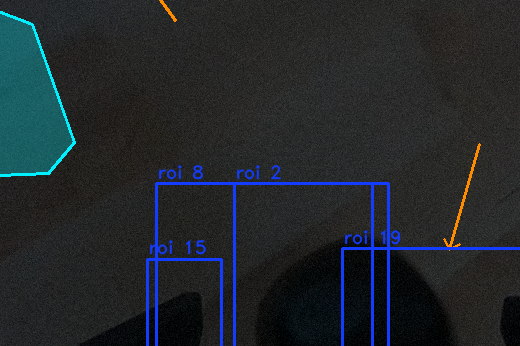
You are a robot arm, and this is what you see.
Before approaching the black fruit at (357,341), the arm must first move zero millimetres right and three millimetres down.
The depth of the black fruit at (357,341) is one hundred three millimetres.
